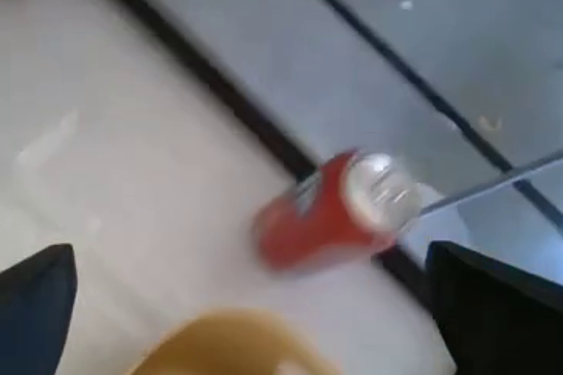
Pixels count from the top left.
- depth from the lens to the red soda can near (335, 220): 29.9 cm
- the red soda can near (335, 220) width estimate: 5.9 cm
